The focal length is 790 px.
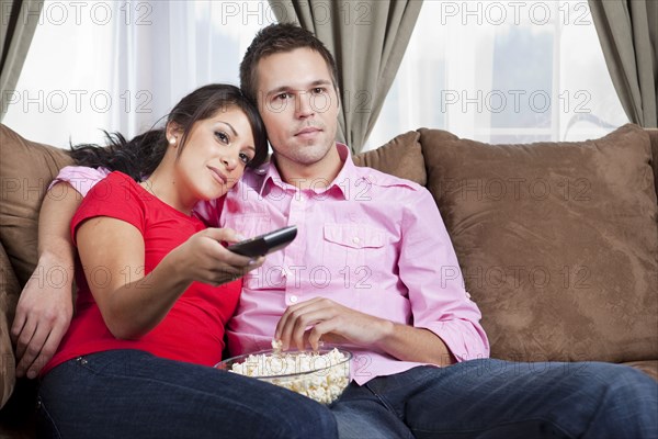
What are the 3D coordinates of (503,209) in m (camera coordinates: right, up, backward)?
(0.46, 0.03, -2.08)

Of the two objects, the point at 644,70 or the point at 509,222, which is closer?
the point at 509,222

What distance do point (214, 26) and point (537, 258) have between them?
1618 millimetres

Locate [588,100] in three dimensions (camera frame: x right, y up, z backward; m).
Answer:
(1.05, 0.48, -3.17)

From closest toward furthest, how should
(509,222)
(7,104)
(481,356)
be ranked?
1. (481,356)
2. (509,222)
3. (7,104)

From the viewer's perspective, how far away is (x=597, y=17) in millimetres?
3027

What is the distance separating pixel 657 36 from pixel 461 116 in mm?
797

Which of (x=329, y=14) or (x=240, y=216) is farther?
(x=329, y=14)

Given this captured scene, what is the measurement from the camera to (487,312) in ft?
6.49

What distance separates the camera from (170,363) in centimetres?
134

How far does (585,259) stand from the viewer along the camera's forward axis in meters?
2.03

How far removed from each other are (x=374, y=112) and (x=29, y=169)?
1369 millimetres

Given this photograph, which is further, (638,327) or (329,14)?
(329,14)

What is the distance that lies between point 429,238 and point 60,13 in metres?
1.87

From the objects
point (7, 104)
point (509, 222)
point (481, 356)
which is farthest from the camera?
point (7, 104)

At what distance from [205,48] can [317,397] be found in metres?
1.92

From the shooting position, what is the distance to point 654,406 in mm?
1211

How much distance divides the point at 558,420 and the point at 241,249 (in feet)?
1.90

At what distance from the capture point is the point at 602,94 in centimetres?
318

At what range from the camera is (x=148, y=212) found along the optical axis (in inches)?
63.7

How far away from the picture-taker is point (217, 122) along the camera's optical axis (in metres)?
1.75

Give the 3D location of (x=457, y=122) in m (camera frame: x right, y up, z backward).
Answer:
(0.51, 0.38, -3.11)

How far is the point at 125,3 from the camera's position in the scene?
2963mm
